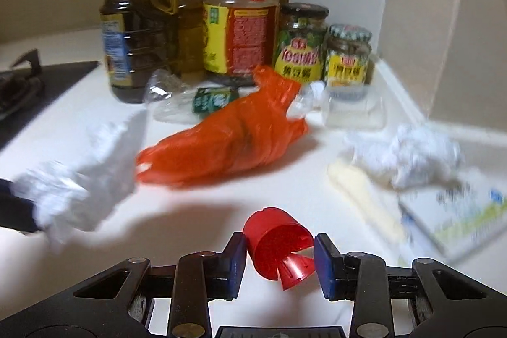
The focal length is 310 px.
(1) How wide is the red plastic cap seen at (276, 246), for grasping purposes? (Unit: millimetres)
Solution: 30
(2) How far does the small carton seen at (461, 210) lie from the point of view of this shot? (Unit: millimetres)
Solution: 227
(3) Is it the oil bottles seen at (238, 14) or the red plastic cap seen at (276, 246) that's farther from the camera?
Solution: oil bottles
(4) How far into the scene is the orange plastic bag seen at (230, 139), counting from the camera? (Unit: millimetres)
Solution: 251
